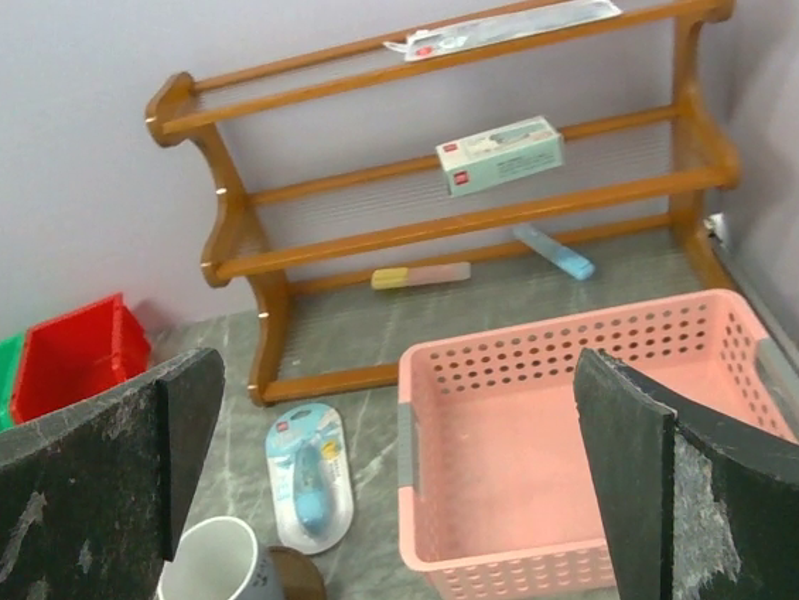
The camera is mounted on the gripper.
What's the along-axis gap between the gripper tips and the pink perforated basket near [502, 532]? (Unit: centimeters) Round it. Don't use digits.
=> eight centimetres
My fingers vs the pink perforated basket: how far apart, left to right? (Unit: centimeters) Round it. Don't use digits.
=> right seven centimetres
